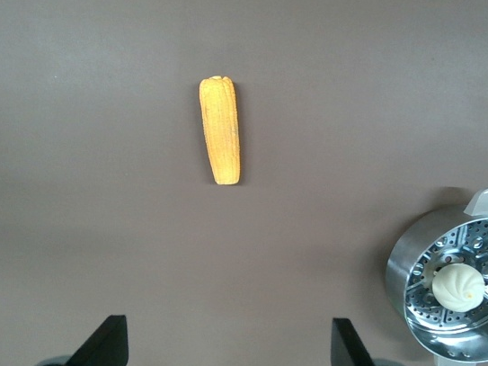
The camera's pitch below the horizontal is 79°.
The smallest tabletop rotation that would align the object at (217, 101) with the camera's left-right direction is 85°.
